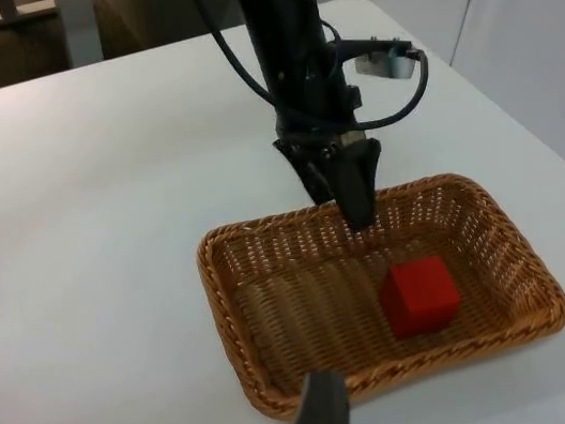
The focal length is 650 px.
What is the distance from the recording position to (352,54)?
55.0 centimetres

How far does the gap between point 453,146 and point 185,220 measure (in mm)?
343

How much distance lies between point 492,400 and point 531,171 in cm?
31.9

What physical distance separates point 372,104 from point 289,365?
0.408 metres

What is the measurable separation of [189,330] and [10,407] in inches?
6.32

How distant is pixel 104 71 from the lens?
85.6 cm

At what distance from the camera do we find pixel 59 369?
1.844ft

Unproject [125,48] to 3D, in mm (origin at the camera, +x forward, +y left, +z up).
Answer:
(2152, 508, 529)

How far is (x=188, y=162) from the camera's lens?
75.2cm

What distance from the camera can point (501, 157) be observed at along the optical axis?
2.609 feet

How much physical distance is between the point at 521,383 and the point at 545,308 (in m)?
0.071

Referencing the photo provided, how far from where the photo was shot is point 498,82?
2.803 feet

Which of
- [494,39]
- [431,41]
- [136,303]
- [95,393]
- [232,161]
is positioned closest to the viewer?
[95,393]

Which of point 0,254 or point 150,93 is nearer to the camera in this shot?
point 0,254

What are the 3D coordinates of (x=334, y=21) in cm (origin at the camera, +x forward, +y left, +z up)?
(97.8, -7.6, 28.0)

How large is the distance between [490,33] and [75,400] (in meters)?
0.647

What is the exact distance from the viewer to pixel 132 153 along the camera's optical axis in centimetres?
75.5

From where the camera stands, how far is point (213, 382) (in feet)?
1.849

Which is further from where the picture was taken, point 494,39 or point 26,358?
point 494,39

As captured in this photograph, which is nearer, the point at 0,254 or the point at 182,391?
the point at 182,391

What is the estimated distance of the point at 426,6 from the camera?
36.33 inches

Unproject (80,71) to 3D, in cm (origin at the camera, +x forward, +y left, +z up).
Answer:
(85.2, 25.9, 18.1)

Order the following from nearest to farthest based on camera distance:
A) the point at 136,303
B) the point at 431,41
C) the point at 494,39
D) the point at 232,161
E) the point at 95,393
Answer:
the point at 95,393
the point at 136,303
the point at 232,161
the point at 494,39
the point at 431,41
